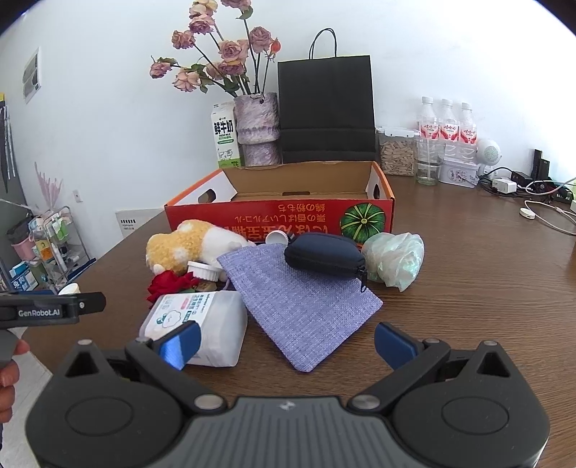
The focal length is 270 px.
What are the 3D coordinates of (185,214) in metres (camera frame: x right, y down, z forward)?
(-0.153, -0.067, 0.374)

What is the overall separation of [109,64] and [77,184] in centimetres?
76.2

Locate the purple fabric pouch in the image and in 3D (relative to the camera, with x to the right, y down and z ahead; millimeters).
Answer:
(302,302), at (13, 38, 235)

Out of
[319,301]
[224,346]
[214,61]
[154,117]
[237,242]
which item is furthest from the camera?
[154,117]

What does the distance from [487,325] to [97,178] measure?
1.591 metres

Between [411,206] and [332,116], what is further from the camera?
[332,116]

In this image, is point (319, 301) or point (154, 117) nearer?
point (319, 301)

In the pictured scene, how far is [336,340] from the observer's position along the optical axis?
214mm

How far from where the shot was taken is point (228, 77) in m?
0.642

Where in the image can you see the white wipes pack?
(202, 324)

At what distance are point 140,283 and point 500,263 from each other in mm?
505

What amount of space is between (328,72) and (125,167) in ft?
3.203

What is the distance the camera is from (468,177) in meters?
0.553

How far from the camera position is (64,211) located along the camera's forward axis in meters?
1.292

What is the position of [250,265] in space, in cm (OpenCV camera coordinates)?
(-3.8, 0.6, 26.3)

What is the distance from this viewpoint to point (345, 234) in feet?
1.144

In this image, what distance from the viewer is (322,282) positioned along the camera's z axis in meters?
0.245

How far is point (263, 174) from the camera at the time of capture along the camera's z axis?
0.553 meters

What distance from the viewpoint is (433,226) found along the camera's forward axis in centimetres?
39.5
